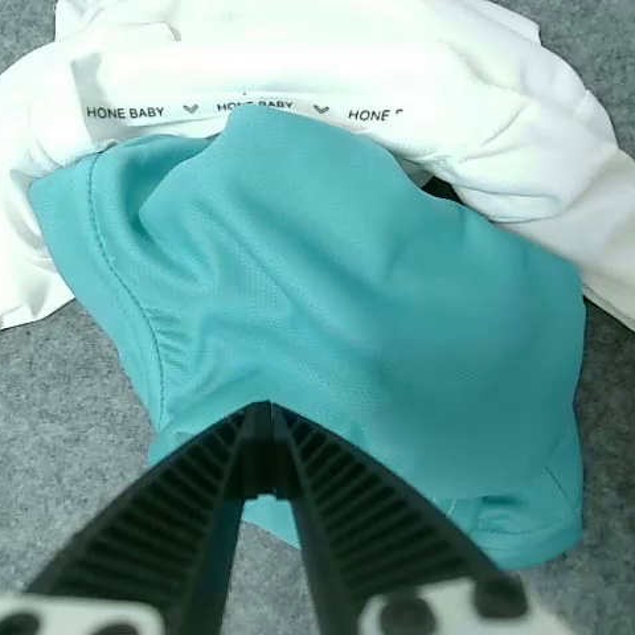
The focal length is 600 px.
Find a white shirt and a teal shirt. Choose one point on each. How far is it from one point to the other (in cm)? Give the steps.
White shirt: pixel (450, 82), depth ~ 18.4 cm
Teal shirt: pixel (262, 261), depth ~ 17.5 cm
Gap across the image ~ 8.0 cm
Depth gap = 18.4 - 17.5 = 0.9 cm
Total distance = sqrt(gap across the image**2 + depth gap**2) = sqrt(8.0**2 + 0.9**2) = 8.1 cm
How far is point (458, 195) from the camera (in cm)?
22.2
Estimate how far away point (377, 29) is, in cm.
19.2
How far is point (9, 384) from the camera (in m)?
0.254
